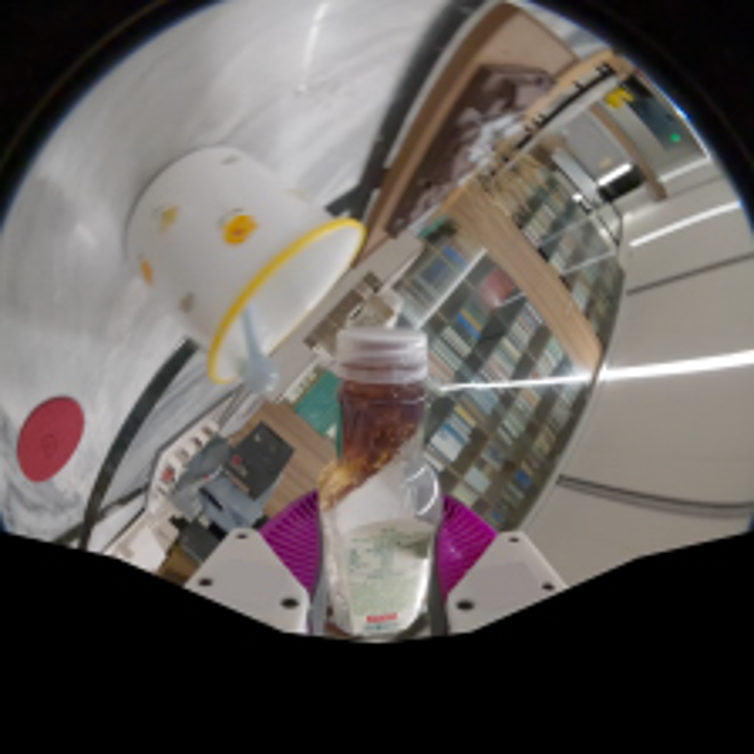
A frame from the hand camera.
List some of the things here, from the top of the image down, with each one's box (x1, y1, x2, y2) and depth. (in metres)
1. white cup: [128, 148, 367, 384]; 0.083 m
2. bookshelf: [488, 155, 623, 276]; 3.049 m
3. bookshelf: [394, 195, 623, 532]; 2.462 m

